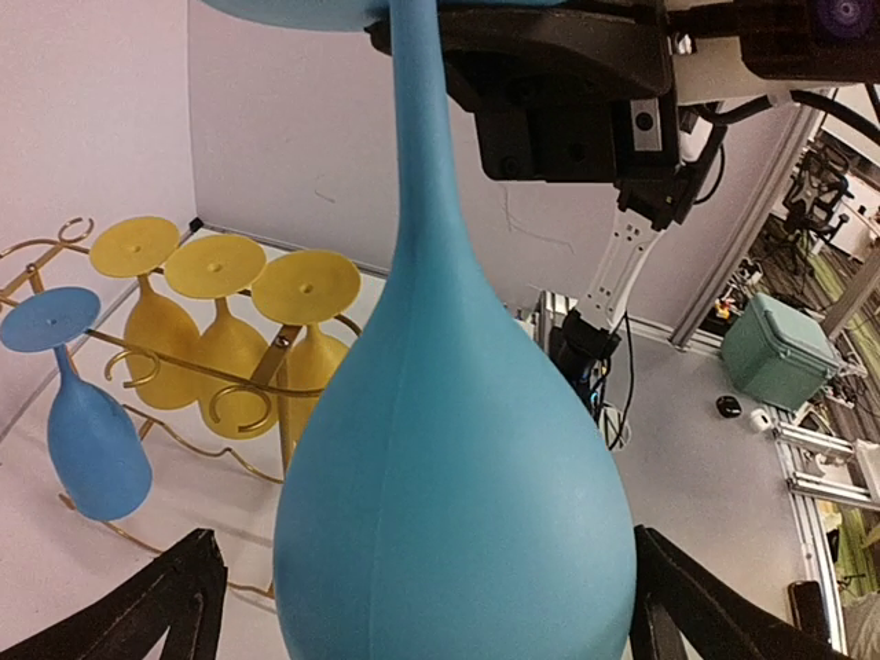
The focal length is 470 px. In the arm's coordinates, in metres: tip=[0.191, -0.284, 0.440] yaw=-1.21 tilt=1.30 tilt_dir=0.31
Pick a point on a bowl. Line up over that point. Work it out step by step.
Bowl: pixel (454, 454)
Going straight down, the gripper lands at: (426, 565)
Gap right in the image ≈ -0.004 m
Gap up in the image ≈ 0.001 m
Image right, in the arm's axes = (cos(yaw), sin(yaw)) = (cos(-1.21), sin(-1.21)) = (0.353, -0.936)
Image up, in the arm's axes = (-sin(yaw), cos(yaw)) = (0.936, 0.353)
Move = gap right × image right + gap up × image up = -0.004 × (0.353, -0.936) + 0.001 × (0.936, 0.353) = (0.000, 0.004) m
Goal = tip + move = (0.191, -0.284) + (0.000, 0.004) = (0.191, -0.280) m
Length of the move = √(0.000² + 0.004²) = 0.004 m
Lined up already (within 0.02 m)? 0.004 < 0.02, so yes
